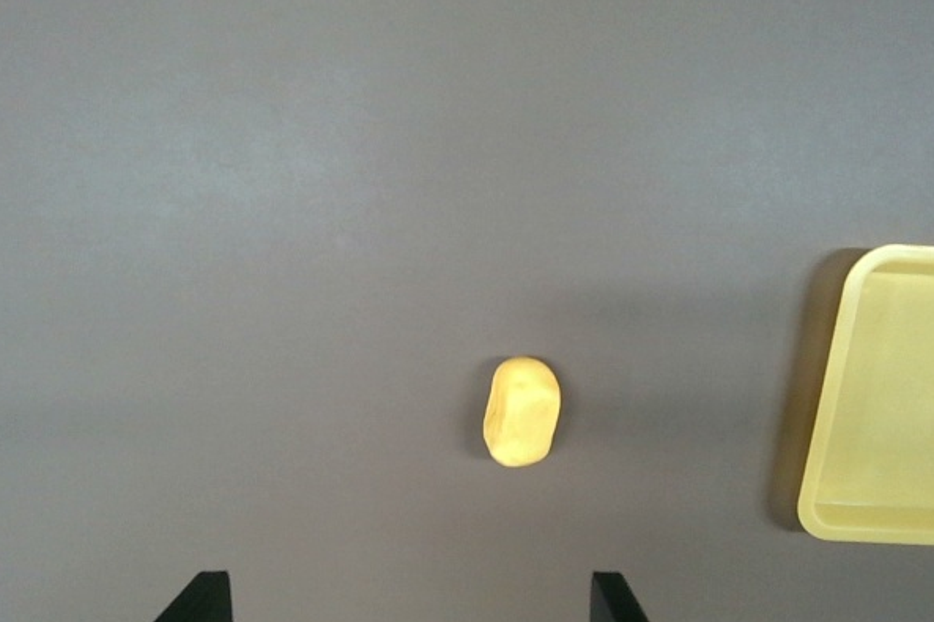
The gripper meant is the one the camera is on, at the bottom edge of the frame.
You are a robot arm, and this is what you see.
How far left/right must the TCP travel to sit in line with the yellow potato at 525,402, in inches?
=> right 2.7 inches
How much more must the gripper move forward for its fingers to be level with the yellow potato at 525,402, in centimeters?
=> around 32.2 centimeters
